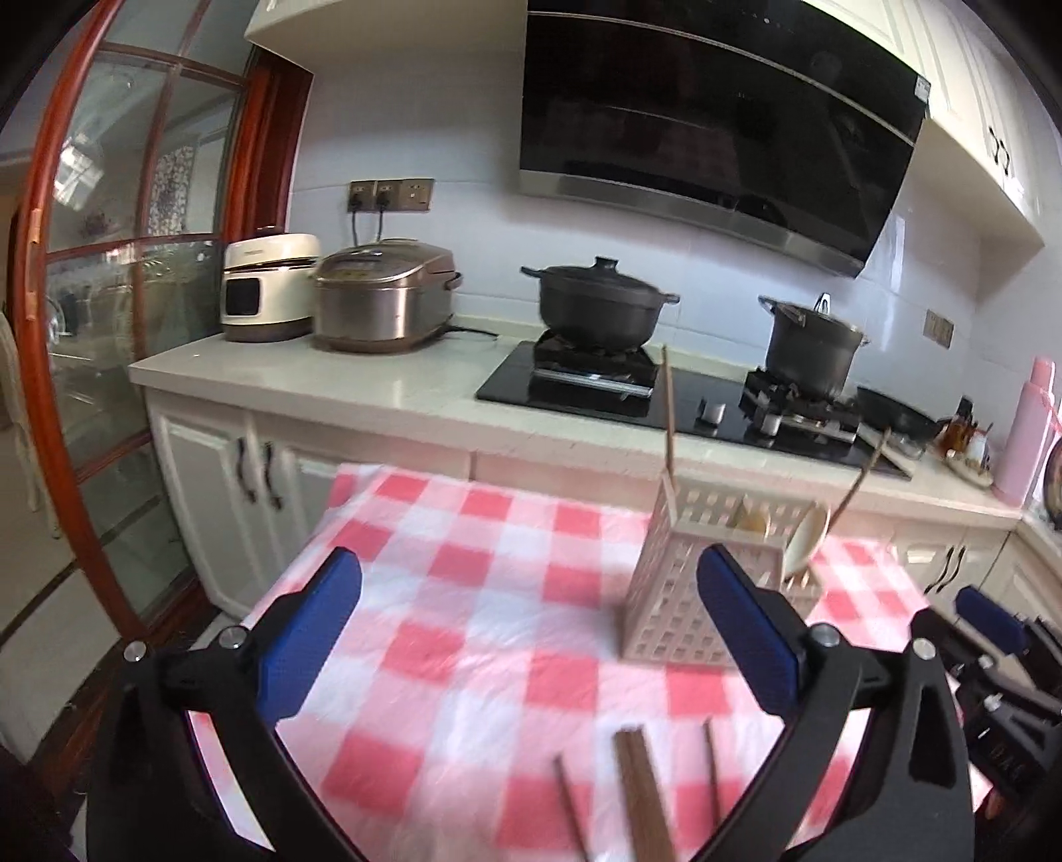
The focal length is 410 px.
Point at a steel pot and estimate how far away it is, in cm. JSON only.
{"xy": [595, 306], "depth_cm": 64.2}
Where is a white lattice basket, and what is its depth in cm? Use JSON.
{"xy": [669, 624], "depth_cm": 27.3}
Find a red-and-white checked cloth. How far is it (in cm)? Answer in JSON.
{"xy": [473, 662], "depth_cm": 28.7}
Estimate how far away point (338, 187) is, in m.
0.93
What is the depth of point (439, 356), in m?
0.77
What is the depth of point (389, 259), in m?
0.67
